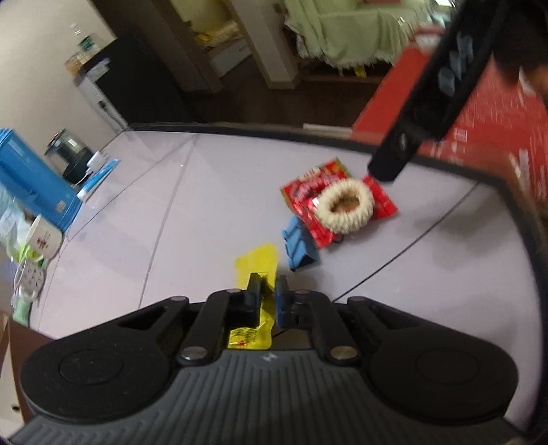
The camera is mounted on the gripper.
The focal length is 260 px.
Now find how far the surface at (177,60) is from the surface at (276,13).
=> roughly 132.7 cm
Is the surface at (448,235) at a shallower depth than the surface at (276,13)? True or false?
=> true
Depth to the surface at (348,284), please.
=> roughly 18.6 cm
